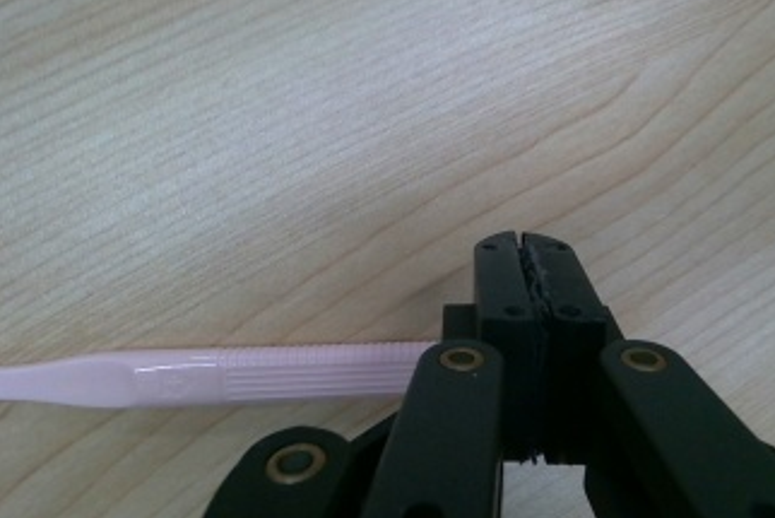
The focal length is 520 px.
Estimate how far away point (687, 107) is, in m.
0.131
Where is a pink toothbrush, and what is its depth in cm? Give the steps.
Position in the image: (198, 374)
Endpoints: (195, 351), (197, 403)
Apparent size = sqrt((197 - 195)^2 + (403 - 351)^2) = 52 px
Actual size: about 1.2 cm
Depth = focal length * actual size / apparent size = 520 * 1.2 / 52 = 12.0 cm
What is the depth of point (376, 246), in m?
0.121
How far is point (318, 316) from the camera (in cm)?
12.1
